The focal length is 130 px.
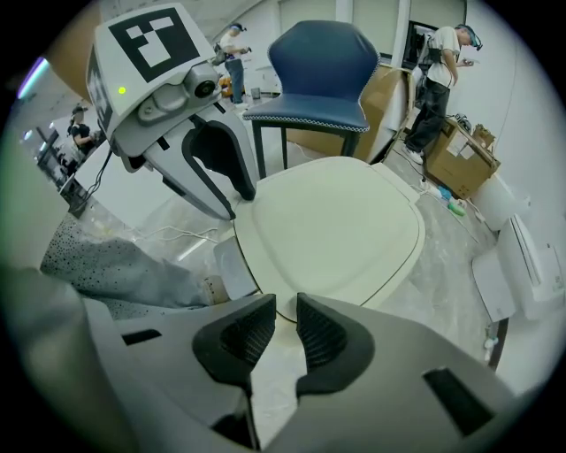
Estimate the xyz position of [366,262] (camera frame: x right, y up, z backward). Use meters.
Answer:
(0.087, -0.037, -0.130)

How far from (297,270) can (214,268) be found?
57.8 centimetres

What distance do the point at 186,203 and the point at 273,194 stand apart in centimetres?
90.4

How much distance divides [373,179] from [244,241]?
21.3cm

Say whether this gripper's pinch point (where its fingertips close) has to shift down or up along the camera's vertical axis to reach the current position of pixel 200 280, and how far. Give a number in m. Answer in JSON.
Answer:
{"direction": "down", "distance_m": 0.161}

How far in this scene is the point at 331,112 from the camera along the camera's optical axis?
1.044 feet

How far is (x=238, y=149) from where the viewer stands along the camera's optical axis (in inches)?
5.09

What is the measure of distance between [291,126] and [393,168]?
3.384 ft

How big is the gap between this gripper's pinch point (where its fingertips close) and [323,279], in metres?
0.048

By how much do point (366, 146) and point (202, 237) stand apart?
1.087 meters

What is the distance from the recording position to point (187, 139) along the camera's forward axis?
0.288ft

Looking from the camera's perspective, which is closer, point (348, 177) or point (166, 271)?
point (348, 177)

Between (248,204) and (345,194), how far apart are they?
125mm

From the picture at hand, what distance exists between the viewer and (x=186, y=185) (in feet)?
0.310

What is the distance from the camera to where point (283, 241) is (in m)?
0.138

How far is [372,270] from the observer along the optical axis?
12.7cm

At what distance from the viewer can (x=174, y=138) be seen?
0.079 metres

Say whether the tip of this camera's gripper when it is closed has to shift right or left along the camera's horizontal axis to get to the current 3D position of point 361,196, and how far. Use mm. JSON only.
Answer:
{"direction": "right", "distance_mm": 107}

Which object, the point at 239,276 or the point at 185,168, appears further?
the point at 239,276

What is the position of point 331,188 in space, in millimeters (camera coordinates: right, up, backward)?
(60, 53, -170)

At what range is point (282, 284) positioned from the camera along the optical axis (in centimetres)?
12.5

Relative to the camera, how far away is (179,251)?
24.11 inches

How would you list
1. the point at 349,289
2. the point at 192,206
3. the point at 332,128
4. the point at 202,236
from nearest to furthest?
1. the point at 349,289
2. the point at 332,128
3. the point at 202,236
4. the point at 192,206

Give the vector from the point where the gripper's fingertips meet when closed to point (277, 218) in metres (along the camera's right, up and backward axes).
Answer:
(-0.003, 0.064, -0.045)

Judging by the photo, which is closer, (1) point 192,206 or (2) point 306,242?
(2) point 306,242

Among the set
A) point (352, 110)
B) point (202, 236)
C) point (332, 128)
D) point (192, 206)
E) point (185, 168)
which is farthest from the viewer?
point (192, 206)

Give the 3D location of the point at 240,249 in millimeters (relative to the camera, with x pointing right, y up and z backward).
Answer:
(-48, -22, -134)
